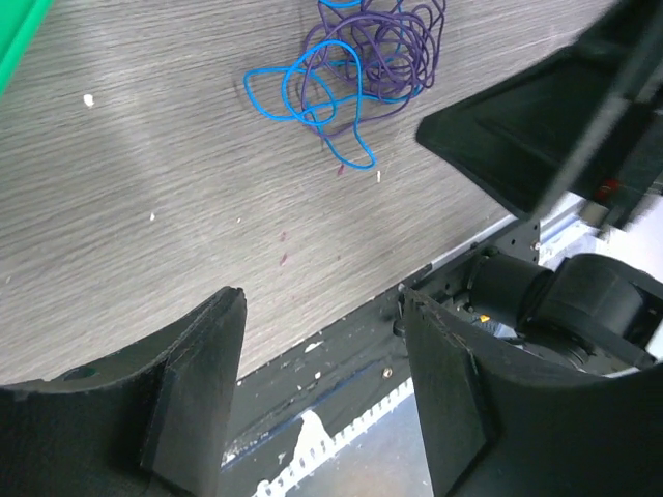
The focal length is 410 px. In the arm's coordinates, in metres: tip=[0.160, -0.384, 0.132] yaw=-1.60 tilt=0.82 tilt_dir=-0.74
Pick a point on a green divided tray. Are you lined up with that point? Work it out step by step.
Green divided tray: pixel (22, 20)
Spot straight below the gripper: (211, 235)
Offset right in the picture ≈ -0.074 m
Offset up in the picture ≈ 0.096 m
Picture right, in the arm's axes = (cos(yaw), sin(yaw)) = (cos(-1.60), sin(-1.60)) = (-0.029, -1.000)
Picture up, in the arm's axes = (-sin(yaw), cos(yaw)) = (1.000, -0.029)
Move = offset right * picture right + offset up * picture up = -0.074 * (-0.029, -1.000) + 0.096 * (1.000, -0.029) = (0.098, 0.071) m
Goal = tip + move = (0.160, -0.384) + (0.098, 0.071) = (0.258, -0.313) m
Length of the move = sqrt(0.098^2 + 0.071^2) = 0.121 m
Lined up (within 0.02 m)? 0.121 >= 0.02, so no
